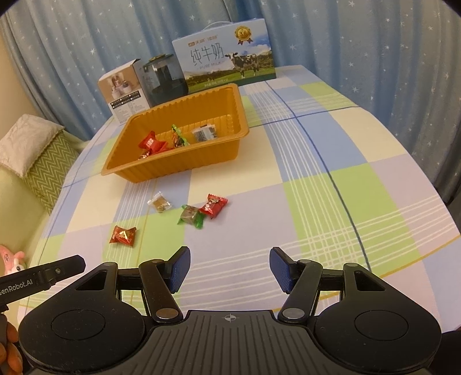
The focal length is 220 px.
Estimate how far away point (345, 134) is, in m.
0.35
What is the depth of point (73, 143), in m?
1.15
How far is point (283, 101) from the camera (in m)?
0.48
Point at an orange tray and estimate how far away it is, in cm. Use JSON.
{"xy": [218, 106], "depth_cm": 46.1}
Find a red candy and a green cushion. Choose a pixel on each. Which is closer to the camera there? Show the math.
Red candy: at (215, 203), depth: about 29.7 cm
Green cushion: at (45, 177), depth: about 91.5 cm
Compare the depths: 29.7 < 91.5
Answer: red candy
